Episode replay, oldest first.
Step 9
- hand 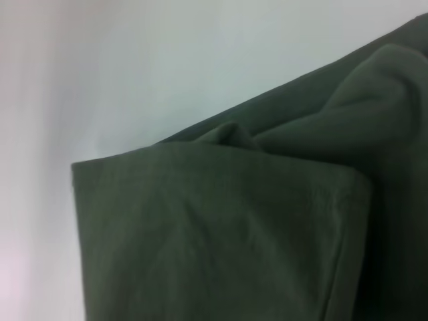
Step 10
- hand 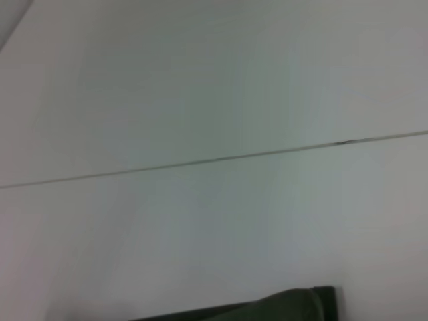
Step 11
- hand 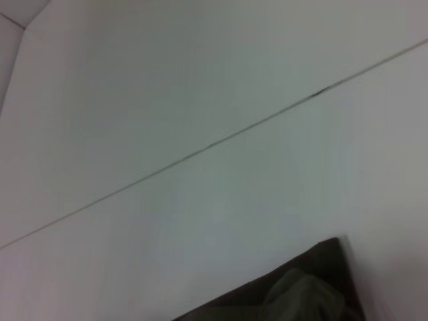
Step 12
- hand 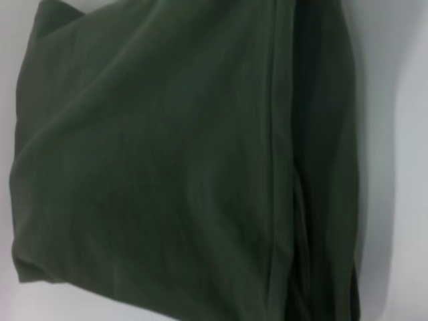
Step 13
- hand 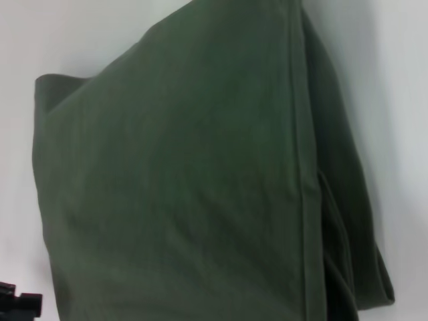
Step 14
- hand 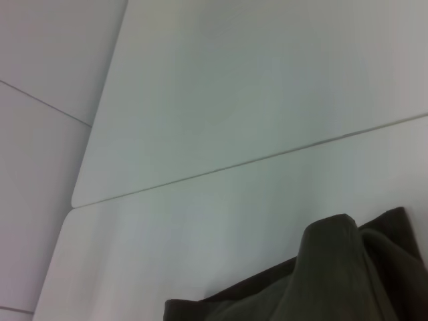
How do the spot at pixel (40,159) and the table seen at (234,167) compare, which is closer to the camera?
The table seen at (234,167)

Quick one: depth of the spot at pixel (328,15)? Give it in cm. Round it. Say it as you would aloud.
Forty-nine centimetres

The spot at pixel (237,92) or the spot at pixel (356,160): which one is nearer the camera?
The spot at pixel (356,160)

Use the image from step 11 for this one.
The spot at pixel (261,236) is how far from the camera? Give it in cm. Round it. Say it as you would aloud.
Thirty-one centimetres

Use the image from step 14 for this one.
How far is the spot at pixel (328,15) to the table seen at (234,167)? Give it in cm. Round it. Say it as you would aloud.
Twenty-one centimetres

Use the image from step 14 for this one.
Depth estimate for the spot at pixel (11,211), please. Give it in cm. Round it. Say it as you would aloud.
Seventy-eight centimetres

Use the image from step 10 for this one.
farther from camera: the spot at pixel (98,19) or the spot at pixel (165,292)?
The spot at pixel (98,19)

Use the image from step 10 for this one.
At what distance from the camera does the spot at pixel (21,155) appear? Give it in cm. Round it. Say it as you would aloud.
Fifty-eight centimetres

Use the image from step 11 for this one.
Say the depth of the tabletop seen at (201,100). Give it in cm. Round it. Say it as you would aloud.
Forty-three centimetres

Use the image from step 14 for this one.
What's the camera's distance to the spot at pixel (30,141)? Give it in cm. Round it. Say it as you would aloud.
Eighty-three centimetres

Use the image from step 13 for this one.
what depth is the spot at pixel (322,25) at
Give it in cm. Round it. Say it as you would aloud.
Twenty-seven centimetres

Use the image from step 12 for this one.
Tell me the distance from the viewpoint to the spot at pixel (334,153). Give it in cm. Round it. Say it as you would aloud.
Twenty-three centimetres

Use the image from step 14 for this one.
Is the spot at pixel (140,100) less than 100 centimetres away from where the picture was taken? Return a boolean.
True

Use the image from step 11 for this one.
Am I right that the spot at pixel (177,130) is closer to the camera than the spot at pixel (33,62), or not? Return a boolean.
True

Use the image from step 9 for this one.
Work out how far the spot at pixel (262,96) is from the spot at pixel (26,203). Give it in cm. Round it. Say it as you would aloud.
Twenty-nine centimetres

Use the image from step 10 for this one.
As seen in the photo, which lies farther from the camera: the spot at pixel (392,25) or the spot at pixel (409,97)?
The spot at pixel (392,25)

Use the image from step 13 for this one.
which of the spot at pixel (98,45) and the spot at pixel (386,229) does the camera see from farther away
The spot at pixel (98,45)

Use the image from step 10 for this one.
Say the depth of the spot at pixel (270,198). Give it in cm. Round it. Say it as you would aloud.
Thirty-four centimetres

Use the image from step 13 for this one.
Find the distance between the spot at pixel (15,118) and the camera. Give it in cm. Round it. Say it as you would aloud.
Forty-seven centimetres

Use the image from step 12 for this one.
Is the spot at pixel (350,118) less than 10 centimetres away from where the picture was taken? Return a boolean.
False

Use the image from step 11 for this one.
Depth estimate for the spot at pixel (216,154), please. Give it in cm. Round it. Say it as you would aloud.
Thirty-eight centimetres

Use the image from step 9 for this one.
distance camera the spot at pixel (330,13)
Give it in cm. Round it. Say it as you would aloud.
Twenty-four centimetres

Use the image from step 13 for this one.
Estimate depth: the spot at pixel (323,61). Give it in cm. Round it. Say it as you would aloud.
Twenty-six centimetres

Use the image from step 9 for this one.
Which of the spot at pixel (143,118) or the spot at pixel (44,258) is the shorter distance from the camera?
The spot at pixel (143,118)

